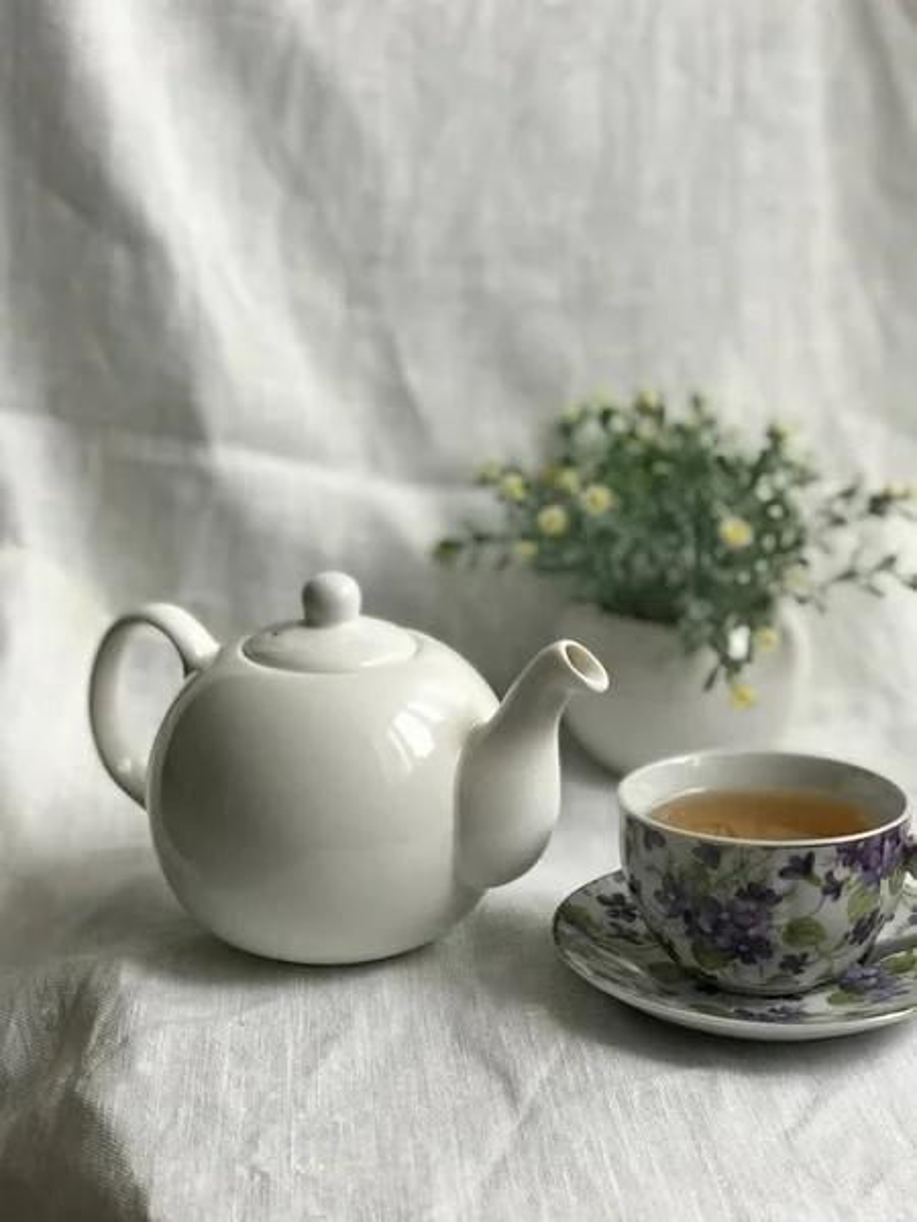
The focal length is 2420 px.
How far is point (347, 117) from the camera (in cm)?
136.4
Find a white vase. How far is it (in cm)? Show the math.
Pixel: (677, 693)
Endpoints: (571, 701), (799, 695)
Apparent size = √((799 − 571)² + (701 − 695)²) = 228 px
Actual size ≈ 12.3 cm
Distance = focal length × actual size / apparent size = 2420 × 12.3 / 228 = 130.6 cm
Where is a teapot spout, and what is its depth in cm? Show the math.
Pixel: (518, 768)
Endpoints: (473, 886), (565, 642)
Apparent size = √((565 − 473)² + (886 − 642)²) = 261 px
Actual size ≈ 11.3 cm
Distance = focal length × actual size / apparent size = 2420 × 11.3 / 261 = 104.8 cm
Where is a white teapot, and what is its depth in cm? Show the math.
Pixel: (339, 776)
Endpoints: (102, 760), (559, 781)
Apparent size = √((559 − 102)² + (781 − 760)²) = 457 px
Actual size ≈ 19.6 cm
Distance = focal length × actual size / apparent size = 2420 × 19.6 / 457 = 103.8 cm
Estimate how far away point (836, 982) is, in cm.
101.5
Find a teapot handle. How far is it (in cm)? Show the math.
Pixel: (106, 685)
Endpoints: (109, 774), (168, 603)
Apparent size = √((168 − 109)² + (774 − 603)²) = 181 px
Actual size ≈ 8.5 cm
Distance = focal length × actual size / apparent size = 2420 × 8.5 / 181 = 113.6 cm
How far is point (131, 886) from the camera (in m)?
1.170
